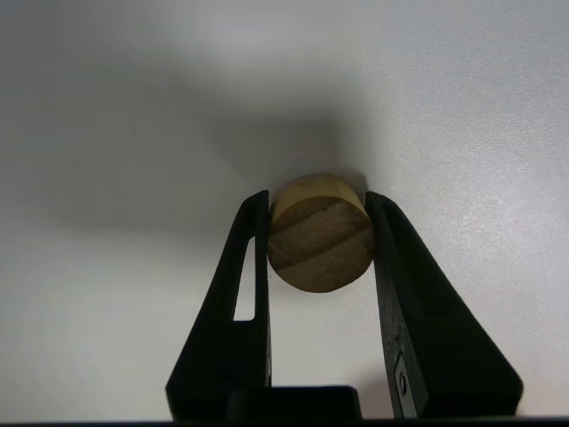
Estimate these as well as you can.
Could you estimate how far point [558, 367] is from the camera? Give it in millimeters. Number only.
153
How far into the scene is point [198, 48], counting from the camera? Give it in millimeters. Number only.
118
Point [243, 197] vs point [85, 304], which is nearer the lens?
point [243, 197]
